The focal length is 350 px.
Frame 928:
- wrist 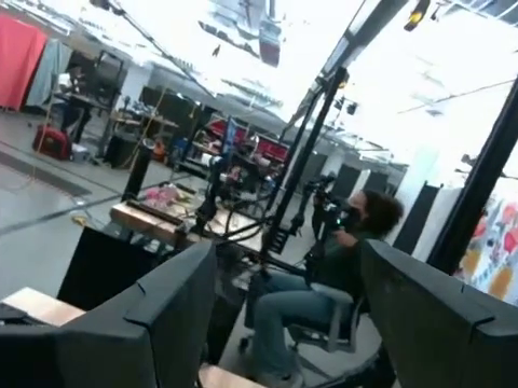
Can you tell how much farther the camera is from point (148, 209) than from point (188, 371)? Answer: 1.73 m.
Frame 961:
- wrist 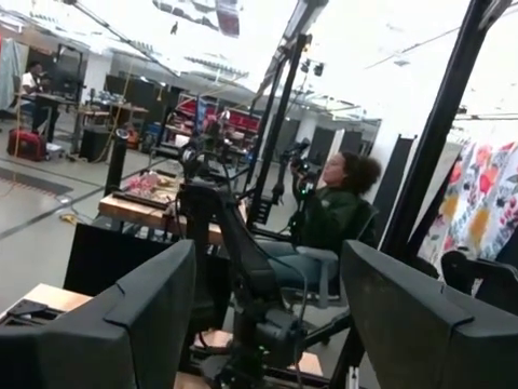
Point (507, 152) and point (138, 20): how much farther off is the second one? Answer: 1.81 m.
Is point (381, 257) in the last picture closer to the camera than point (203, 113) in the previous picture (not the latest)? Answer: Yes.
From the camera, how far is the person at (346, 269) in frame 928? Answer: 2.07 m.
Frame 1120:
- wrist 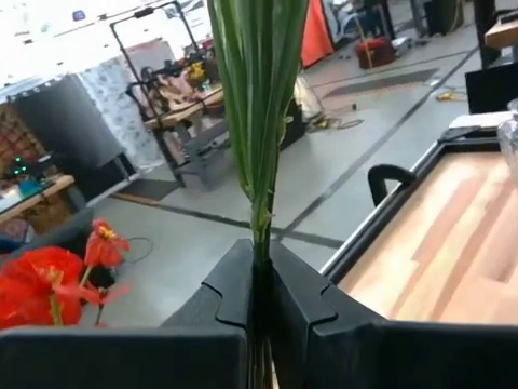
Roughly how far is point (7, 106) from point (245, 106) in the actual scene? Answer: 4.71 m.
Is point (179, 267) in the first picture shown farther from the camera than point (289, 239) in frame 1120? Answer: No.
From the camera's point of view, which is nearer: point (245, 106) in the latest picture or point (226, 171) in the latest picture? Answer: Point (245, 106) in the latest picture.
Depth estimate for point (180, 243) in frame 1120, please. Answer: 2.79 m.
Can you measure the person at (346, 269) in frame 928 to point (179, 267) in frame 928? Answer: 2.10 m.
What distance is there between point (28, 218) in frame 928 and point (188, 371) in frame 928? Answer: 3.58 m.
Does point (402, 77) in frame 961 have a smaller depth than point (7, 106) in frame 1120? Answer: No.
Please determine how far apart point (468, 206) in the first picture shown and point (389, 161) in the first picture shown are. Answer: 4.20 m.
